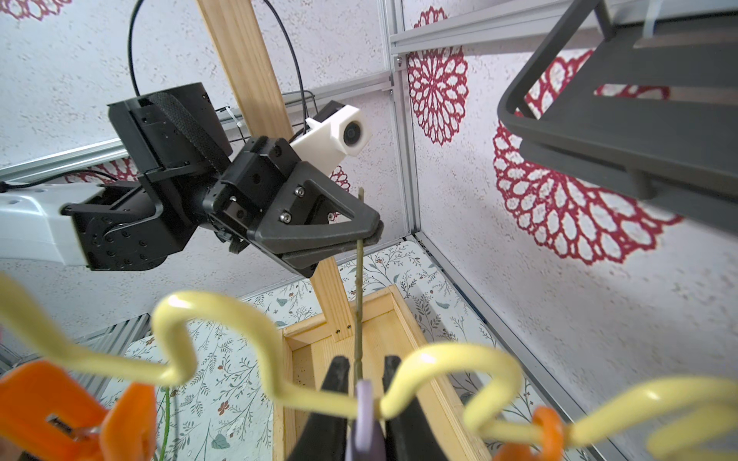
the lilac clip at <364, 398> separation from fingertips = 2.8 cm.
